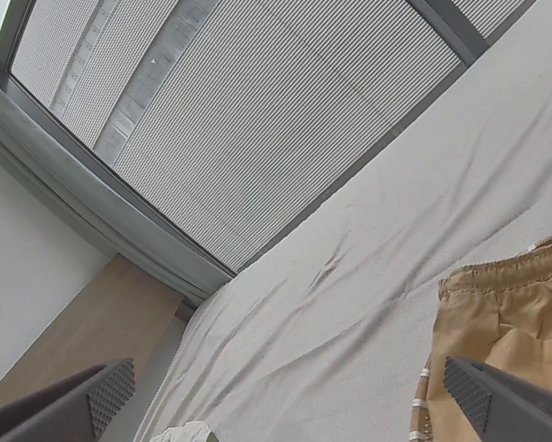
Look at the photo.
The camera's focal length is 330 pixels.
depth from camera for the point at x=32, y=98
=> 142.1 centimetres
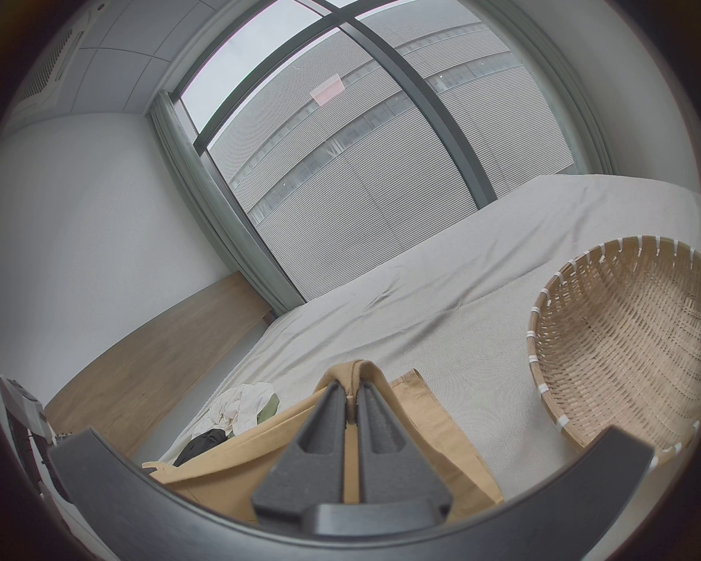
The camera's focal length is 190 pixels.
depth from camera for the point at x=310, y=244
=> 124.6 centimetres
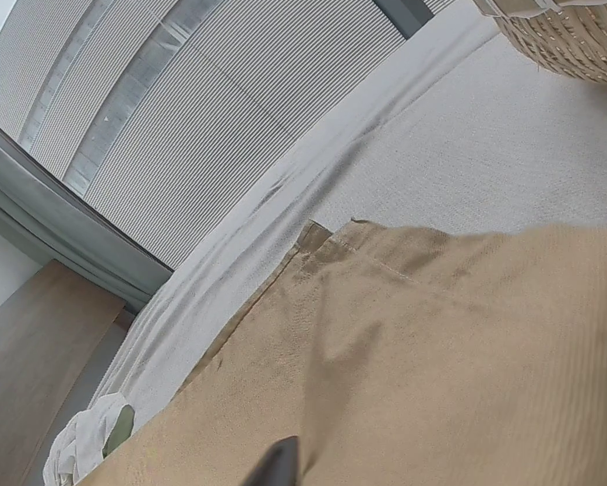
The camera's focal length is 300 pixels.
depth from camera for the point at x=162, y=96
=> 102.5 centimetres
